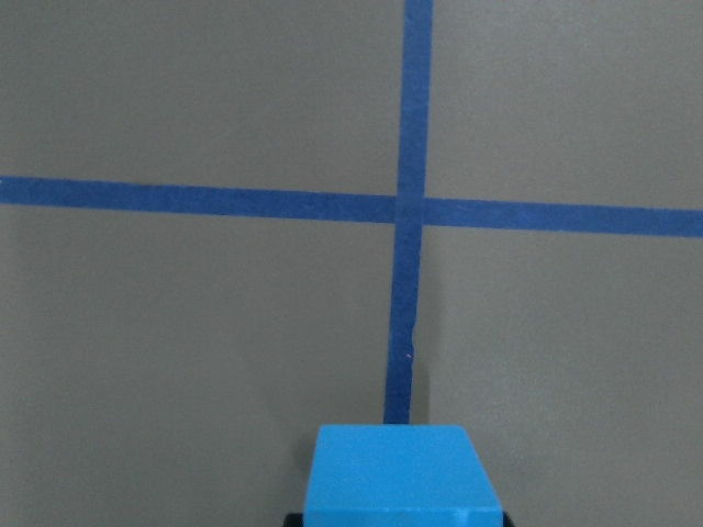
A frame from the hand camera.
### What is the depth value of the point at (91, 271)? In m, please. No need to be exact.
About 0.19m

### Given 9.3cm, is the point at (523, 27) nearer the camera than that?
No

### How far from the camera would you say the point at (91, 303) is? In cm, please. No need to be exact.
About 19cm

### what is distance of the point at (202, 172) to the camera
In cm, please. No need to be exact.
About 18cm

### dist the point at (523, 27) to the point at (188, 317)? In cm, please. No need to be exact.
About 16cm

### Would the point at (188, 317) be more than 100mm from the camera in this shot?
Yes

